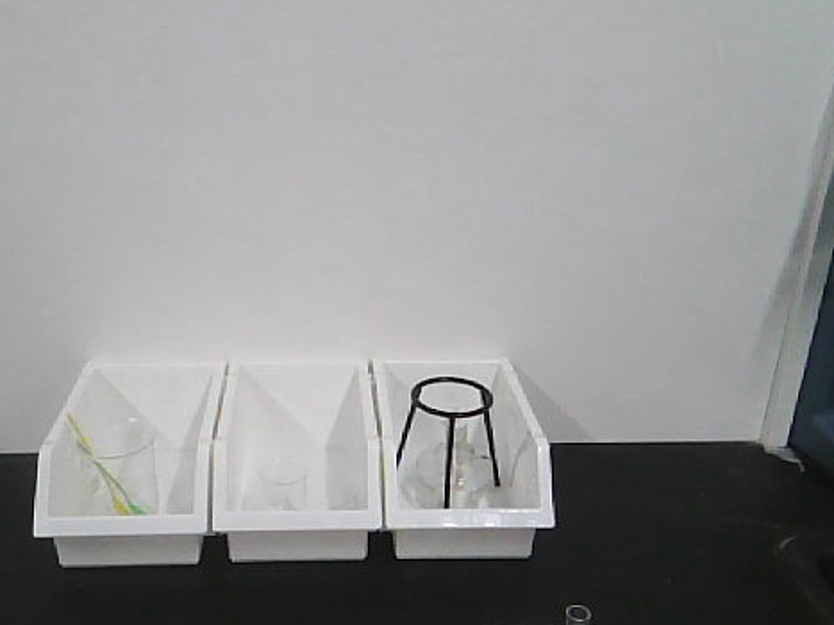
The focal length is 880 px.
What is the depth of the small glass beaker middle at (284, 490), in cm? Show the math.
Edge pixels: (259, 490), (308, 490)
Physical size ≈ 5.2 cm
Apparent size = 308 − 259 = 49 px
Distance from the camera = focal length × physical size / apparent size = 880 × 5.2 / 49 = 93.4 cm
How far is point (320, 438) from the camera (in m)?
1.008
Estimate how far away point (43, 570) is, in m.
0.821
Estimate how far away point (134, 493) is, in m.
0.922
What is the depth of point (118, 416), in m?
0.981
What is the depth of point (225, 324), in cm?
96.2
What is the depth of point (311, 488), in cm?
92.8
